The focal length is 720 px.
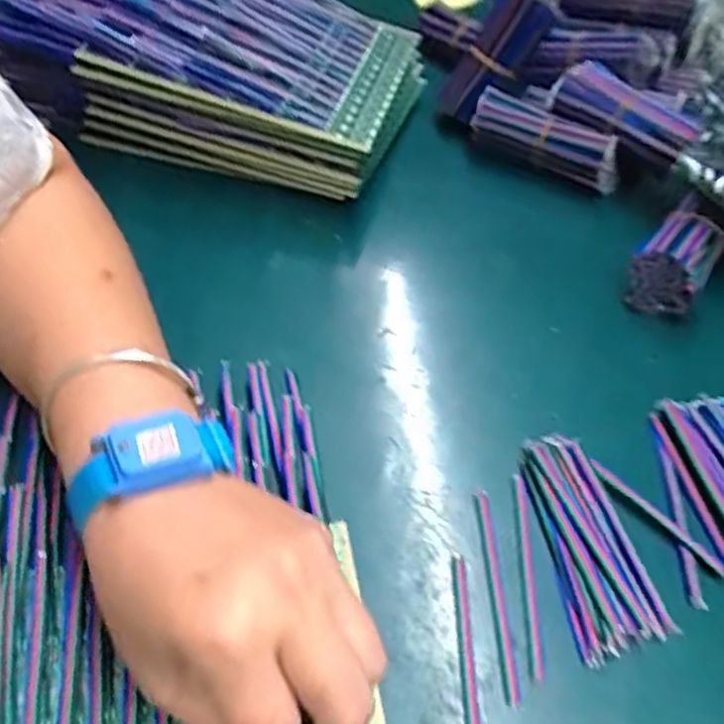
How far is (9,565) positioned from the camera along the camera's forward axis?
302 millimetres

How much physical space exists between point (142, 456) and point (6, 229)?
0.508ft

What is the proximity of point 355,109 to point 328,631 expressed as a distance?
346 mm

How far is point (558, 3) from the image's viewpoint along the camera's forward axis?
544 mm

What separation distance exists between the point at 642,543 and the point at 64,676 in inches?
10.05

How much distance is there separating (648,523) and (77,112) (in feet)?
1.457

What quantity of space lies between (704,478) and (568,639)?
0.365 feet

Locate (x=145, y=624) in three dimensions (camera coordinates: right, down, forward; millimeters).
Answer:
(-69, 83, 229)

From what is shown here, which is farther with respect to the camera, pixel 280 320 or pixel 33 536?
pixel 280 320

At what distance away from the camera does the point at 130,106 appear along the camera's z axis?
19.04 inches

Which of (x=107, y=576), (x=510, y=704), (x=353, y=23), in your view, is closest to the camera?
(x=107, y=576)

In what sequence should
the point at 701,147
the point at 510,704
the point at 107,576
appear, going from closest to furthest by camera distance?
the point at 107,576
the point at 510,704
the point at 701,147

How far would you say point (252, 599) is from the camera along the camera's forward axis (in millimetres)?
217

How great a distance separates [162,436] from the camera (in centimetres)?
26.3

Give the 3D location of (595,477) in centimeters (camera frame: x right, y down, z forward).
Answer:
(11.4, 5.6, 35.1)

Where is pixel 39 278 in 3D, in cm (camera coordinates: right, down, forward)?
(-14.7, -3.8, 32.8)

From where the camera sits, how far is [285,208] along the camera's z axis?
48.9 cm

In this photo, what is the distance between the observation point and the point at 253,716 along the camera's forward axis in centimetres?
21.9

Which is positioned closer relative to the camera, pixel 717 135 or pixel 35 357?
pixel 35 357

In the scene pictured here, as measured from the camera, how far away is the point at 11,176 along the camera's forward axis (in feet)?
1.089

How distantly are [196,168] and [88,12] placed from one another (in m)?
0.120

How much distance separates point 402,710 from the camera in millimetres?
287

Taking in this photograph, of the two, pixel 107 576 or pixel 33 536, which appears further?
pixel 33 536
